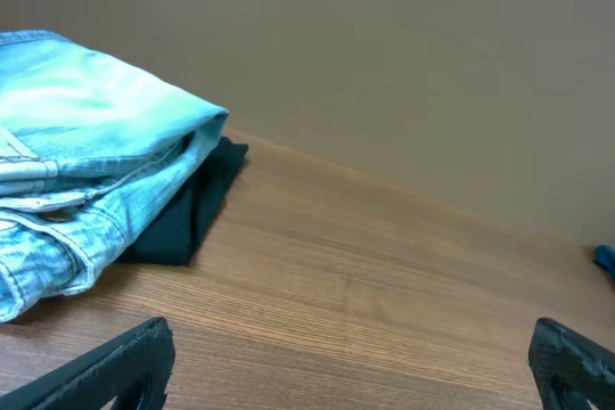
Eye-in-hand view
Prompt: How far does the black garment at pixel column 167, row 243 sit from the gripper fingertips? (Unit: inches) Answer in a sentence.
Response: The black garment at pixel column 167, row 243 is 10 inches away.

